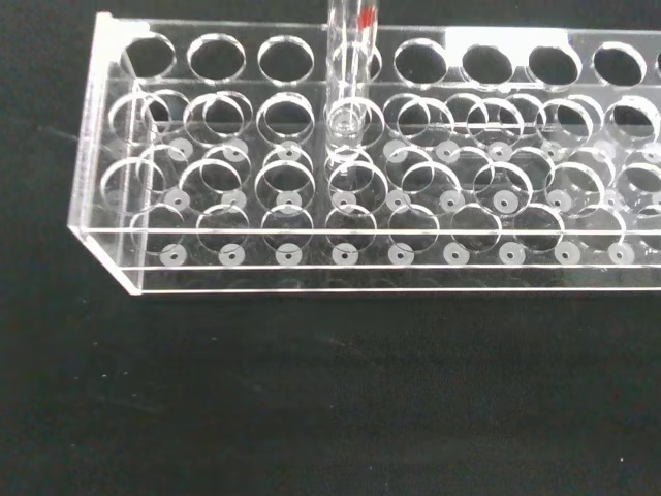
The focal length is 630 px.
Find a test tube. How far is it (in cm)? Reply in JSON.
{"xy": [352, 18], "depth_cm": 19.0}
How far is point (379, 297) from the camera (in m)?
0.266
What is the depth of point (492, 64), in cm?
23.4
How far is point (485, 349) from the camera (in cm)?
26.1
